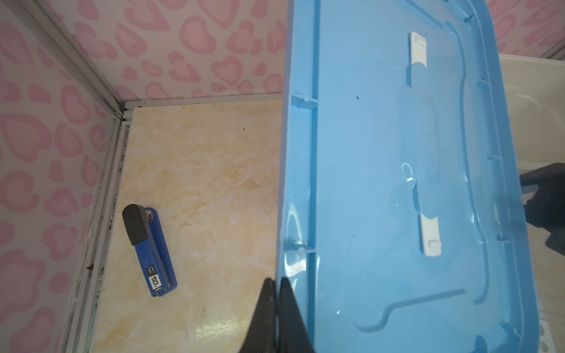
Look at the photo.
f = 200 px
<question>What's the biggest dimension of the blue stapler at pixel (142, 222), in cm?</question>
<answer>around 14.7 cm</answer>
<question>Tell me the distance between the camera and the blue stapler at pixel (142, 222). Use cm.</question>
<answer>The camera is 33.1 cm from the blue stapler at pixel (142, 222).</answer>
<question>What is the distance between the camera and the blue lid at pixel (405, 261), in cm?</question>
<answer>Approximately 12.9 cm.</answer>
